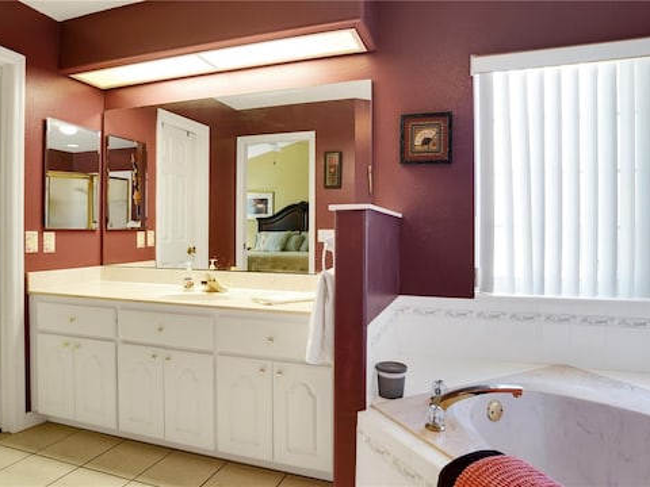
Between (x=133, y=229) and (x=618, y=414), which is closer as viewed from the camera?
(x=618, y=414)

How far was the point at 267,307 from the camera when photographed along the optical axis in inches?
79.3

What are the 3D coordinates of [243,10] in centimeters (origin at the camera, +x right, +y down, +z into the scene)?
(-43, -121, 226)

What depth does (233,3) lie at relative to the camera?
2.28 m

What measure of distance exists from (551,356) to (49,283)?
2852 mm

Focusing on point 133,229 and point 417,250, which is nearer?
point 417,250

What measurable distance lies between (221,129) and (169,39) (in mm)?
551

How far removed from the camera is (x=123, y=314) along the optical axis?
2.28m

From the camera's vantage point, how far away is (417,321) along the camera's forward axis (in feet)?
7.79

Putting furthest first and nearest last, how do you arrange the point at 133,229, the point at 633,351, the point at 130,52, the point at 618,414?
1. the point at 133,229
2. the point at 130,52
3. the point at 633,351
4. the point at 618,414

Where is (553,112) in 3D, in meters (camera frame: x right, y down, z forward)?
(1.14, -0.66, 2.22)

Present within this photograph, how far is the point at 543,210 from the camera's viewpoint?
7.30 feet

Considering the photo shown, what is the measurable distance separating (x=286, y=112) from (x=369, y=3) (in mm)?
717

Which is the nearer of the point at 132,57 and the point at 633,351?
the point at 633,351

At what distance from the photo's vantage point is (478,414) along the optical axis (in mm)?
1691

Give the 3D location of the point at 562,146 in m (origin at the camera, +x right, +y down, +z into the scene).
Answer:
(1.18, -0.48, 2.20)

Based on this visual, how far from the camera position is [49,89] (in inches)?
104

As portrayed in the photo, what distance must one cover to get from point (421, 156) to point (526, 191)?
0.55 metres

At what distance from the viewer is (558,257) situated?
7.24 ft

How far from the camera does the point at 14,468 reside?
2045mm

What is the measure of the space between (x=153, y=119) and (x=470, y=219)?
6.83 ft

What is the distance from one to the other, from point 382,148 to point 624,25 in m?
1.23

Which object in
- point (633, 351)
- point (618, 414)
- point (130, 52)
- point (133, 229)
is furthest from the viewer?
point (133, 229)
